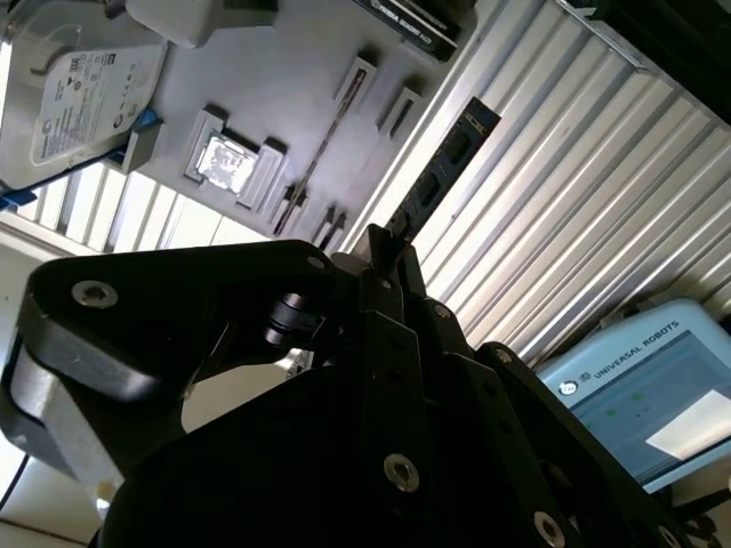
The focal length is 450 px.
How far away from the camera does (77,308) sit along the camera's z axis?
6.9cm

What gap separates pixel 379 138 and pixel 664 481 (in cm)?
46.8

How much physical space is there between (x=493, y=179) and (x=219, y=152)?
0.206 metres

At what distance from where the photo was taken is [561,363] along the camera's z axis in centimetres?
39.7

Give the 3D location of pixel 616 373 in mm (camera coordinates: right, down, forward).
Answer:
(221, 89, 394)

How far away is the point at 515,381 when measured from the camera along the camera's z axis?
108mm

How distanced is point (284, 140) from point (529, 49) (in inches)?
7.09

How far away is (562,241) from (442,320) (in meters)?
0.294

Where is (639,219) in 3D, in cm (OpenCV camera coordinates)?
(22.2, -4.3, 36.1)

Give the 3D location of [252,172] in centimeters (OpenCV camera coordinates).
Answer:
(-8.2, -7.4, 33.3)

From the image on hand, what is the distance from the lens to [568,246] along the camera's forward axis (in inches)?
14.76

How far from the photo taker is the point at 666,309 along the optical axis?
0.364m

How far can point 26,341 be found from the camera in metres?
0.070

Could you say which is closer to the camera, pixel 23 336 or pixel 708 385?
pixel 23 336

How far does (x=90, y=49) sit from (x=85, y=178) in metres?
0.163

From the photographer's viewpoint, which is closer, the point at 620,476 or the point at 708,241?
the point at 620,476

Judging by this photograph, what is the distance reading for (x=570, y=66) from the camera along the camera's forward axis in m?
0.306

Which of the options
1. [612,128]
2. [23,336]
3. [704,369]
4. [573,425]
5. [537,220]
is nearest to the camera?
[23,336]

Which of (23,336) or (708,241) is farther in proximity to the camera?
(708,241)

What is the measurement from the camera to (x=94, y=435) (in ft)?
0.212

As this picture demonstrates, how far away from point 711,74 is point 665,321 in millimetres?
247

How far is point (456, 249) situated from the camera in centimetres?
37.9

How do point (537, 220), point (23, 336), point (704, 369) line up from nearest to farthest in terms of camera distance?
point (23, 336), point (537, 220), point (704, 369)
